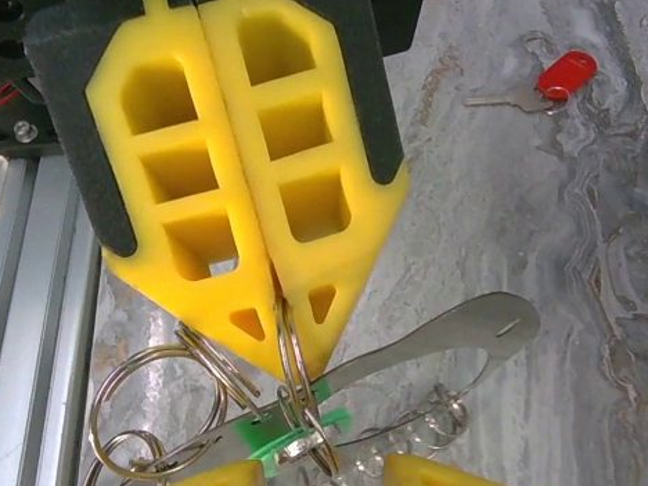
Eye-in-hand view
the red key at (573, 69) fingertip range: 33.2 centimeters
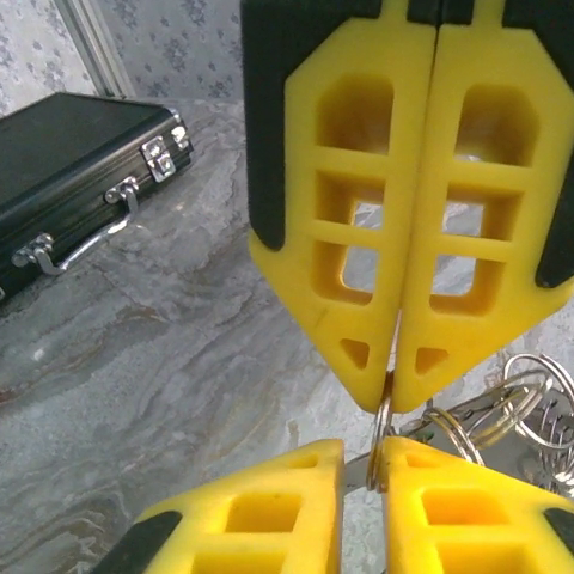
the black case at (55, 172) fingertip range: 42.1 centimeters
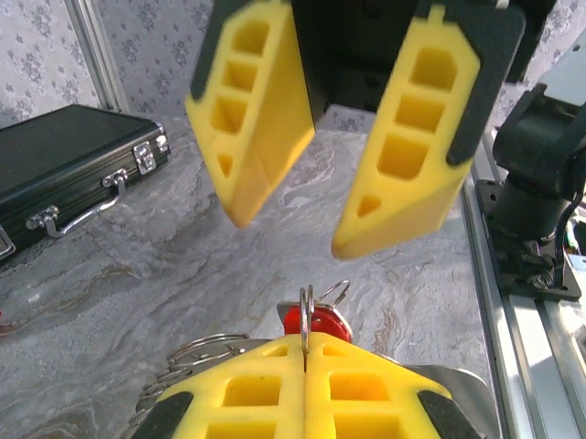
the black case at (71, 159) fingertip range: 43.2 centimeters
